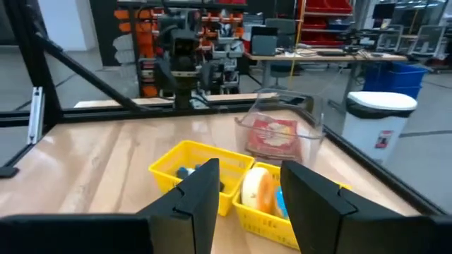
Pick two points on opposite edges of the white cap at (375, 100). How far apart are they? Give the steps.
True size ~ 45.6 cm
Endpoints: (350, 99), (416, 102)
Size in pixels = sqrt((416 - 350)**2 + (102 - 99)**2) = 66 px
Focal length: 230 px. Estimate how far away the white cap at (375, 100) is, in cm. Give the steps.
Distance = focal length * true size / size in pixels = 230 * 45.6 / 66 = 158.9 cm
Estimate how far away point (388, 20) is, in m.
4.057
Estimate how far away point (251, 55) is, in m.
2.190
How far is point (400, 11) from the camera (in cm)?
415.9
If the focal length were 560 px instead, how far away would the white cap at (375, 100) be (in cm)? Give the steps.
Distance = focal length * true size / size in pixels = 560 * 45.6 / 66 = 386.9 cm
